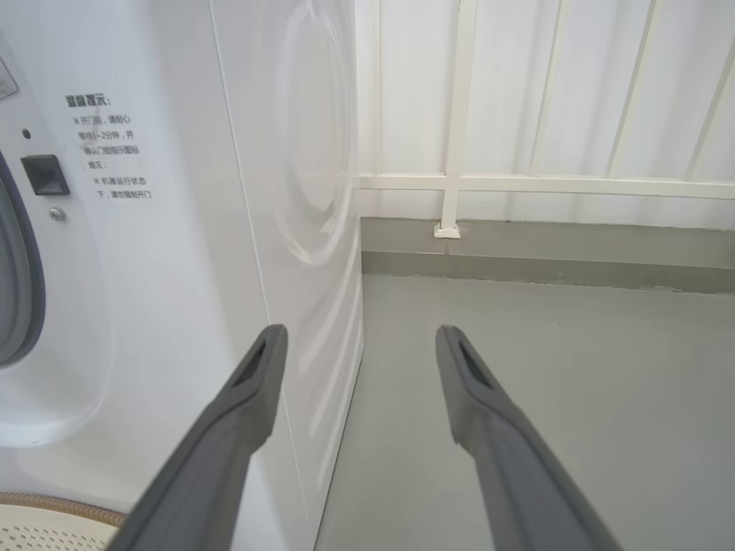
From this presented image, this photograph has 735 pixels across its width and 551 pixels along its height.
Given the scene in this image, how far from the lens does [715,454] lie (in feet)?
1.890

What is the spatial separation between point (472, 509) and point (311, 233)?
44.2 cm

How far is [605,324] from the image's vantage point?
0.890 m

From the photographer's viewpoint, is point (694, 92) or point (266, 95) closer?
point (266, 95)

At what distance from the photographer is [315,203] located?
382mm

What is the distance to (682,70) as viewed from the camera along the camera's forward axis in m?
0.994

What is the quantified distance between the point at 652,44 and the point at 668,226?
1.751ft

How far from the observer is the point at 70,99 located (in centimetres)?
16.2

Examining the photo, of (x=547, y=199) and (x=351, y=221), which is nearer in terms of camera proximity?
(x=351, y=221)

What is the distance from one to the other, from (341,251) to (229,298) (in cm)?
31.4

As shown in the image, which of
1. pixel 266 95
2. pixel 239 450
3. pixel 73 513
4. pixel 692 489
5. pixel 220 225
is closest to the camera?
pixel 239 450

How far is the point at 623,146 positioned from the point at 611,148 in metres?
0.062

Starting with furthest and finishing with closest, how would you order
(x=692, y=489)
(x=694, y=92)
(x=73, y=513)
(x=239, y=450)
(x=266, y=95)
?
(x=694, y=92) > (x=692, y=489) > (x=73, y=513) > (x=266, y=95) > (x=239, y=450)

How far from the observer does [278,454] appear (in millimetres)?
301

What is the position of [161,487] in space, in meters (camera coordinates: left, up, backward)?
(0.035, -0.036, -0.058)

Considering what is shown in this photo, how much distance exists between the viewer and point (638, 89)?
0.967 metres

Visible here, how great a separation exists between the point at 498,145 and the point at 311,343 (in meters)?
0.991

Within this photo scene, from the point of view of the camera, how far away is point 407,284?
107.0 cm

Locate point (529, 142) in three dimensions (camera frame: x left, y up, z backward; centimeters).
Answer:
(-46.6, 38.3, -113.5)

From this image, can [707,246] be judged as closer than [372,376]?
No

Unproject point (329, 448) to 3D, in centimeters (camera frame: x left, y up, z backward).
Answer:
(5.3, -23.9, -49.7)

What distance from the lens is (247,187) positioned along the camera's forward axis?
23.1 centimetres

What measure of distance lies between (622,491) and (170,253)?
26.21 inches
